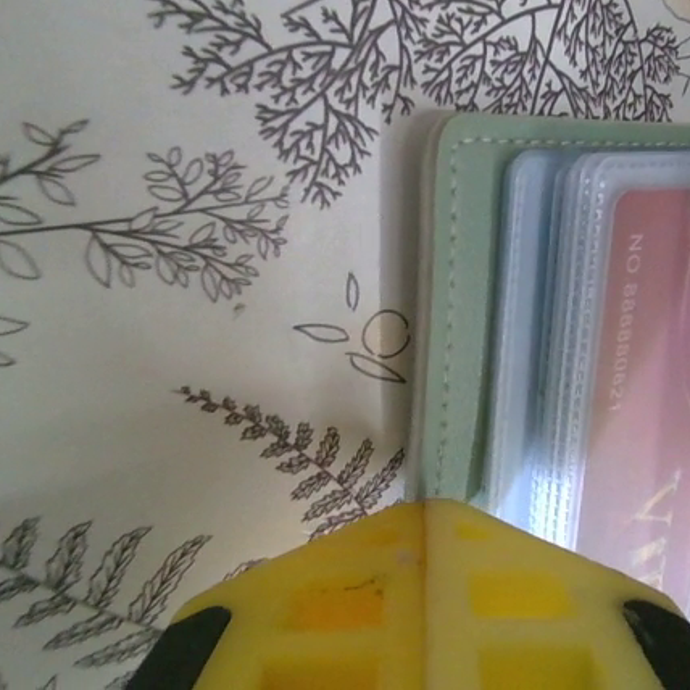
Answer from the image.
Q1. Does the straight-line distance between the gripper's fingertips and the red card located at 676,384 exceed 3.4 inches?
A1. No

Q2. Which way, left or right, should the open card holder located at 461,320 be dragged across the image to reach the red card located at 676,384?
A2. Right

